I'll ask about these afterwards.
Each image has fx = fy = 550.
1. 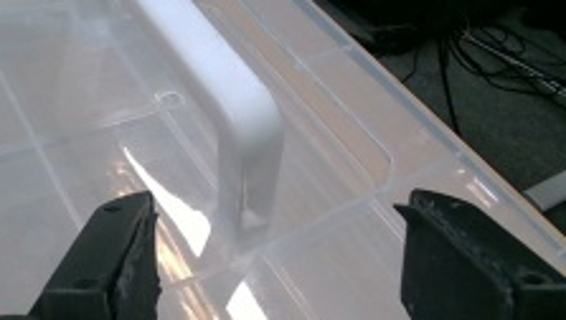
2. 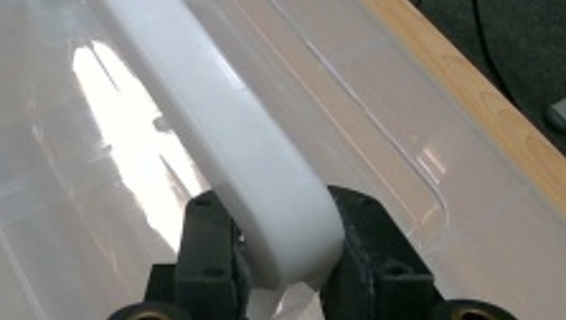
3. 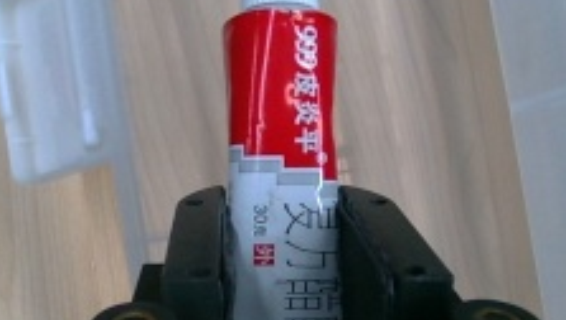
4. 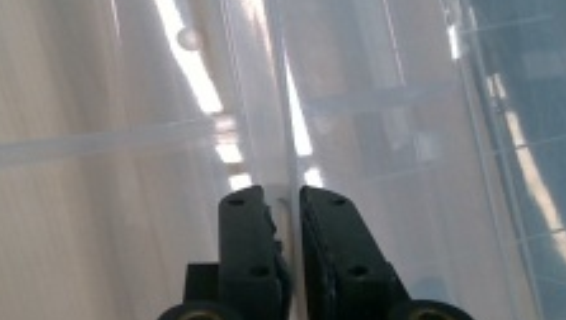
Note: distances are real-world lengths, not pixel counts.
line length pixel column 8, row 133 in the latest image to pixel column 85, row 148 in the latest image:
0.04 m
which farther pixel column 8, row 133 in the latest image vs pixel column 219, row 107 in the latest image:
Pixel column 219, row 107 in the latest image
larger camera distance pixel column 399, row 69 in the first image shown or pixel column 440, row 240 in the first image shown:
Pixel column 399, row 69 in the first image shown
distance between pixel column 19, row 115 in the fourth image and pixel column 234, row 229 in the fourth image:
0.20 m
